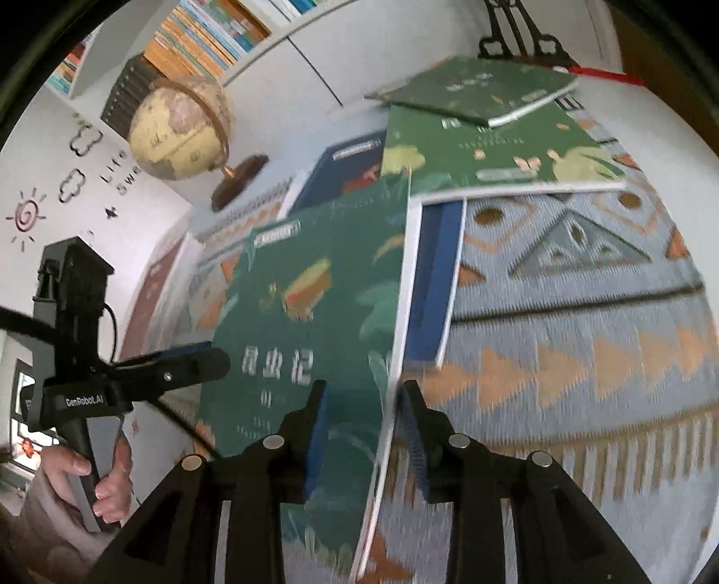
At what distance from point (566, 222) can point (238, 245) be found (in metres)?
0.32

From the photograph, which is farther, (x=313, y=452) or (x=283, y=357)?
(x=283, y=357)

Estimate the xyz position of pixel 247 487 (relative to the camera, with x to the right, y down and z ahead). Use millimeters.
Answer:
(-29, 43, 56)

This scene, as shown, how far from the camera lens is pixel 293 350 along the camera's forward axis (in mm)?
157

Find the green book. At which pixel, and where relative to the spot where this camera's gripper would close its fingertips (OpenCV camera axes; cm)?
[314, 314], offset (-2.9, -3.9, 2.8)

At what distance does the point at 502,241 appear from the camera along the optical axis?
0.13 meters

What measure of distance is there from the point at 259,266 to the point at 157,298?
0.22 meters

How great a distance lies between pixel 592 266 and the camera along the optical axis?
102 mm

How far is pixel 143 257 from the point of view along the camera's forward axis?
1162 millimetres

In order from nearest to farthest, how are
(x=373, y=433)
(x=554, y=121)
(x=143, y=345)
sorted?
(x=373, y=433)
(x=554, y=121)
(x=143, y=345)

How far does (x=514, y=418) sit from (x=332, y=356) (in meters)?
0.09

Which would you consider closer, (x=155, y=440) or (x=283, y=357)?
(x=283, y=357)

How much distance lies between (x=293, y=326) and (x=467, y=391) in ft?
0.34

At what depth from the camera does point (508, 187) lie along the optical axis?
13.2cm

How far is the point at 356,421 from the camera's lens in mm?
118

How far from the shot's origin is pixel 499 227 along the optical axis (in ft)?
0.46

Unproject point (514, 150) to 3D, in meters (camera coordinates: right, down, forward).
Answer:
(0.104, -0.115, 0.143)

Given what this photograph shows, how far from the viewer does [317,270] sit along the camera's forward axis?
170 mm
